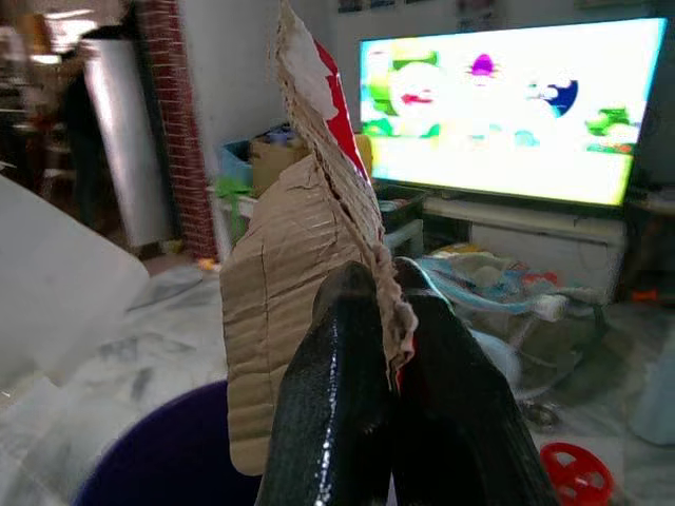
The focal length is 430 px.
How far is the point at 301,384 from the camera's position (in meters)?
0.063

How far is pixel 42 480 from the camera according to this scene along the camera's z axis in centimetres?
104.3

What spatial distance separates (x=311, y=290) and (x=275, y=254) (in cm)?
1.9

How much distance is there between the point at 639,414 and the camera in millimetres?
1054

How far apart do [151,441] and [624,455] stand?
1.087 meters

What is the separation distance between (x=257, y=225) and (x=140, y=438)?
1.239 ft

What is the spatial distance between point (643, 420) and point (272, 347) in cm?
125.0

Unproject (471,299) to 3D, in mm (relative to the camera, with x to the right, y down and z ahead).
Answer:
(334, 125, 1055)

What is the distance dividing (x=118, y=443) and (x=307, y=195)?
38.6cm

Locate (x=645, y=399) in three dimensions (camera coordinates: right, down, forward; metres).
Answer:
(0.754, 0.365, 1.039)

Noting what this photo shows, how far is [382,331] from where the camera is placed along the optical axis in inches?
2.73

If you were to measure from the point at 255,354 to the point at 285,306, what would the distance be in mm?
17

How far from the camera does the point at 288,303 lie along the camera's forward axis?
0.133 metres

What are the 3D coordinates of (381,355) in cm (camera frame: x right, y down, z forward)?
(0.7, 1.6, 6.5)

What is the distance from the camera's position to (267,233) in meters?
0.146

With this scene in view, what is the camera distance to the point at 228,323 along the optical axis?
0.147 metres

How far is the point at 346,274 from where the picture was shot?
0.259ft

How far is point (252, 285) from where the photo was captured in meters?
0.141
